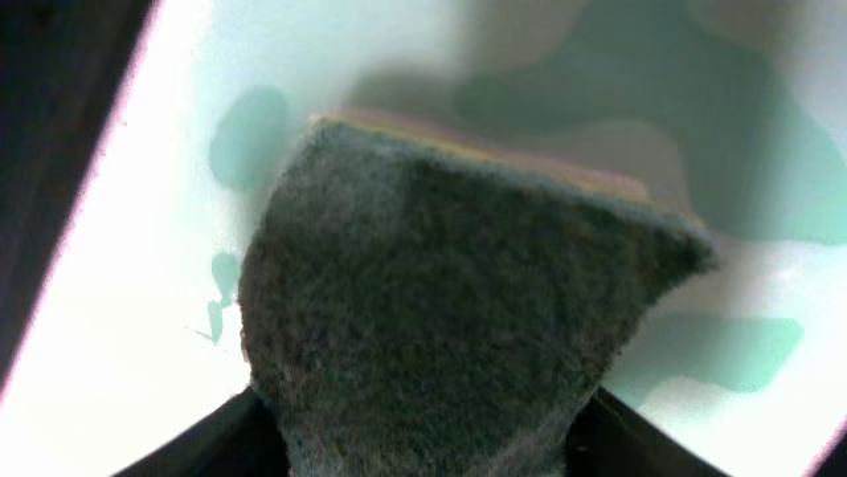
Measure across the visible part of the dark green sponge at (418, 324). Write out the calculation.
Physical size ~ 6.5 cm
Edge pixels: (242, 272), (600, 378)
Size in pixels = sqrt((600 - 242)**2 + (378 - 272)**2) = 373 px
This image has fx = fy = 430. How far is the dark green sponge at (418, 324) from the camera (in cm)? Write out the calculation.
Distance = focal length * physical size / size in pixels = 430 * 6.5 / 373 = 7.5 cm
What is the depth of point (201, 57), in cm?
7.6
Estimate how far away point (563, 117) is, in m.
0.083
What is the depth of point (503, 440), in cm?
7.2
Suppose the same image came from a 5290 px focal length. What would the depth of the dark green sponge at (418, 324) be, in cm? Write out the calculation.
Distance = focal length * physical size / size in pixels = 5290 * 6.5 / 373 = 92.2 cm
